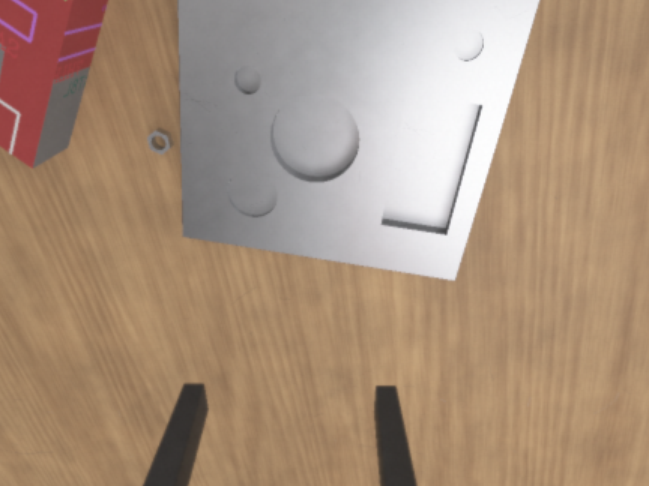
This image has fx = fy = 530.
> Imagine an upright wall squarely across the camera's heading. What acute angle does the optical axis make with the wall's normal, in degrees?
62 deg
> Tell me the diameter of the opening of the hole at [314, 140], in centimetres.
5.1 cm
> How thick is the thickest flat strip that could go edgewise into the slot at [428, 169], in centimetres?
4.1 cm
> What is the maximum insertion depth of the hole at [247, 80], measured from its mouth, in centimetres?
0.6 cm
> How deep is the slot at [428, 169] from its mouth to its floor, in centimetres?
1.0 cm
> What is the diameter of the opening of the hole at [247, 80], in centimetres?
1.5 cm
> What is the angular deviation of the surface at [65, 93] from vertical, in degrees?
0 deg
